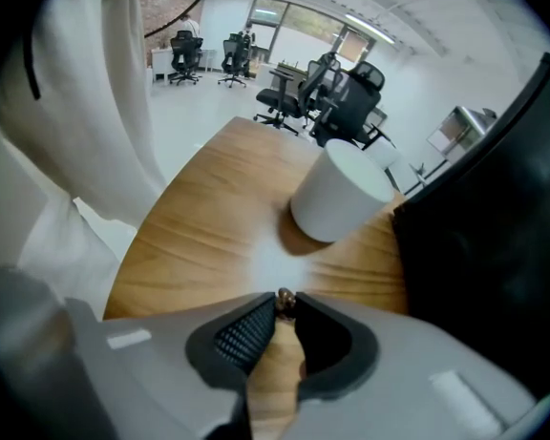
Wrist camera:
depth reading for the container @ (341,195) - 11 centimetres
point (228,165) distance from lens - 20 centimetres
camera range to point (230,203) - 17 centimetres
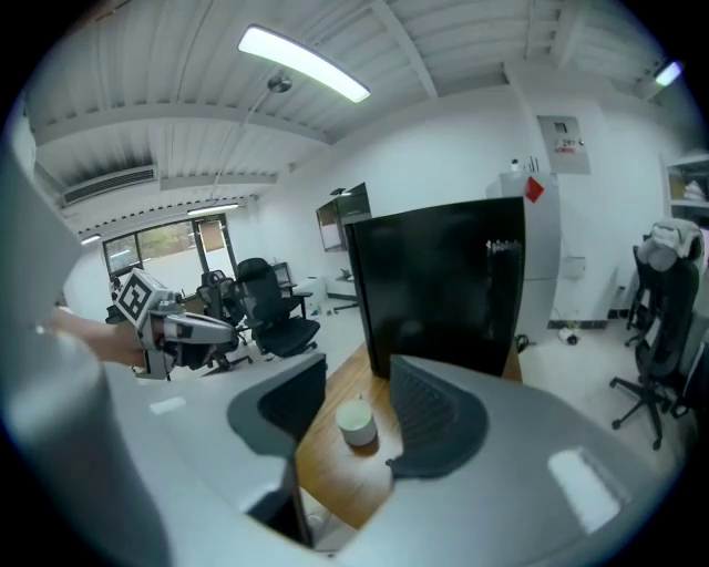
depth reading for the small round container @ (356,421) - 29 centimetres
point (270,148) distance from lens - 222 centimetres
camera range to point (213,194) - 287 centimetres
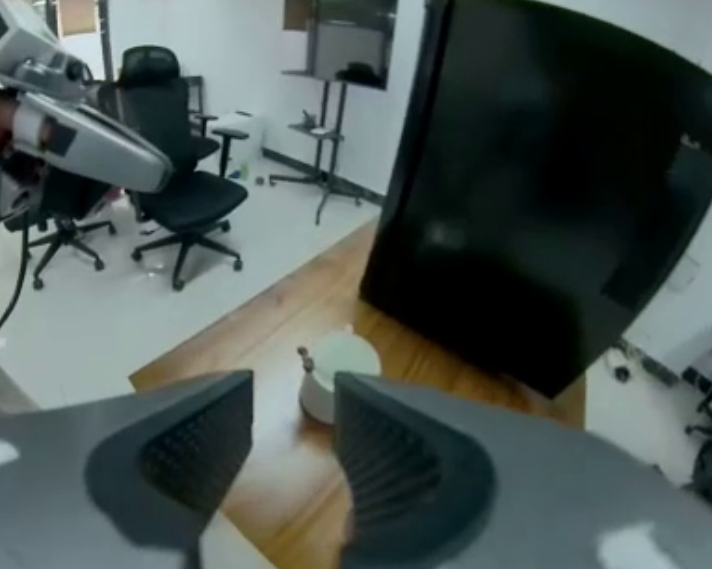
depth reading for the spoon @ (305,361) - 30 centimetres
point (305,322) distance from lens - 46 centimetres
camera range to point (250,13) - 192 centimetres
